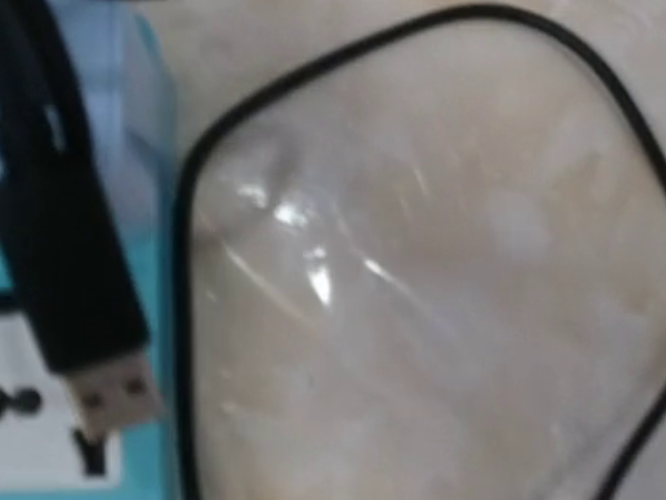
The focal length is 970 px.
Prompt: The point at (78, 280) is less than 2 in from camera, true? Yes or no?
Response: No

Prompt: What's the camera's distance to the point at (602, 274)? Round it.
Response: 9 in

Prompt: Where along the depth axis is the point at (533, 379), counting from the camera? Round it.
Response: 9 in

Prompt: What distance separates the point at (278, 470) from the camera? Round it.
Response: 8 in

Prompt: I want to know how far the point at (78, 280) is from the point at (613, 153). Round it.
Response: 6 in

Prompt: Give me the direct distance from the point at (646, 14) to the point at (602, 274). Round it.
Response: 3 in

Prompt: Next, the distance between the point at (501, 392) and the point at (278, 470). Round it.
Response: 2 in

